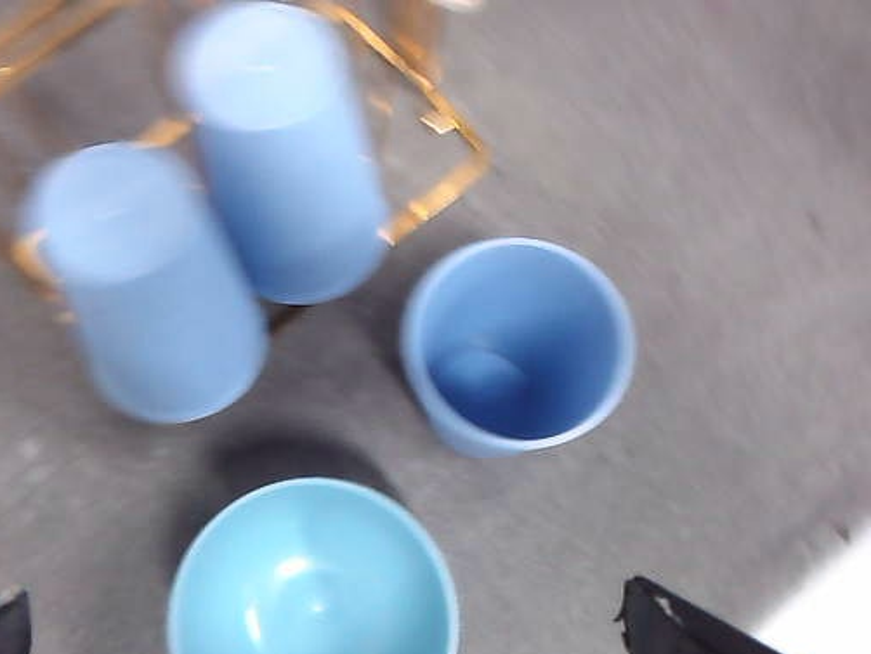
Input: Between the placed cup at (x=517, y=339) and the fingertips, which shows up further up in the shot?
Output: the placed cup at (x=517, y=339)
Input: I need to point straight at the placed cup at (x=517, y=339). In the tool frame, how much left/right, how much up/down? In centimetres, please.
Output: 8.9 centimeters to the right, 2.6 centimeters down
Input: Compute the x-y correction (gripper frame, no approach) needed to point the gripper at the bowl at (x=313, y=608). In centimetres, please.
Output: 0.9 centimeters to the left, 14.8 centimeters down
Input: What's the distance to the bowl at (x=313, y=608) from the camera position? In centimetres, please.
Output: 37.9 centimeters
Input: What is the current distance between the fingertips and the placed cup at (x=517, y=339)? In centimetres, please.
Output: 27.5 centimeters
